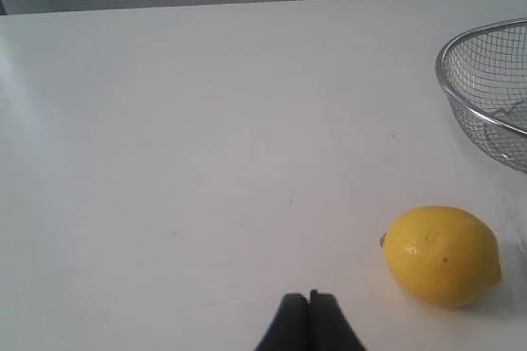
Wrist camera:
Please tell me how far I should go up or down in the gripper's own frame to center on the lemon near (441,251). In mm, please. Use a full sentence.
The gripper's vertical error to the lemon near (441,251), expressed in its own frame, is 35 millimetres down.

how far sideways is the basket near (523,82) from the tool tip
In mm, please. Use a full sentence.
In the left-right direction, the basket near (523,82) is displaced from the claw by 205 millimetres right.

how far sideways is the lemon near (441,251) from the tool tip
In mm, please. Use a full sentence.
In the left-right direction, the lemon near (441,251) is displaced from the claw by 69 millimetres right.

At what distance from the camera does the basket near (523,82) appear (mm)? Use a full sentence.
In camera coordinates, the basket near (523,82) has a depth of 440 millimetres.

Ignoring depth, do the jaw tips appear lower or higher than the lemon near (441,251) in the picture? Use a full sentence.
The jaw tips are lower in the picture.

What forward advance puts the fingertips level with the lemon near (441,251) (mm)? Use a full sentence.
Counting only the direction the gripper points, the lemon near (441,251) is ahead of the jaw tips by 112 millimetres.

